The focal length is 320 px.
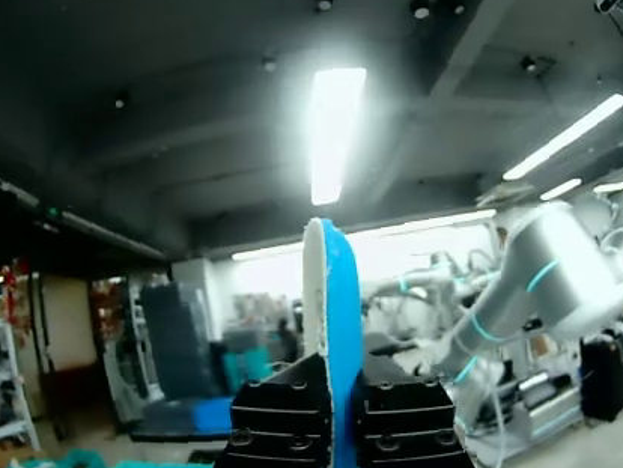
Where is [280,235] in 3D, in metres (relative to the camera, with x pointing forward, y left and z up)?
(4.530, 0.439, -0.021)

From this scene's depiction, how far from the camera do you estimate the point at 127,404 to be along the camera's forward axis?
3.240m

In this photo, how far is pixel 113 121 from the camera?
233.1 centimetres

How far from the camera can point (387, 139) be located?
322.1 cm

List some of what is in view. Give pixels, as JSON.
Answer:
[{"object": "insole", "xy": [328, 307]}]

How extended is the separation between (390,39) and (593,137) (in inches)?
139.56

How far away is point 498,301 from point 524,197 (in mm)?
5182

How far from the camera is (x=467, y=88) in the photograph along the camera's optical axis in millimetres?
2256

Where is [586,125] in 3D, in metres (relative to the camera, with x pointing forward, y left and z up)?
(2.165, -2.714, 1.126)

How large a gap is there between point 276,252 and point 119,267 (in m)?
2.389

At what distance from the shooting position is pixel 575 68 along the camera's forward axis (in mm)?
1938

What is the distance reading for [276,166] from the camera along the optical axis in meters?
3.446

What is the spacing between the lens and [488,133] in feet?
9.905

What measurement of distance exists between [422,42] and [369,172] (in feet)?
6.679

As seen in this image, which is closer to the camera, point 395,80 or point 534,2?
point 534,2

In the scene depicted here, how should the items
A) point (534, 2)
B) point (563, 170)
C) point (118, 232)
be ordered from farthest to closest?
point (563, 170)
point (118, 232)
point (534, 2)

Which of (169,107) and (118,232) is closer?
(169,107)

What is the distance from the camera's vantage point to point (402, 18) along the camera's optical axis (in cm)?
173.3
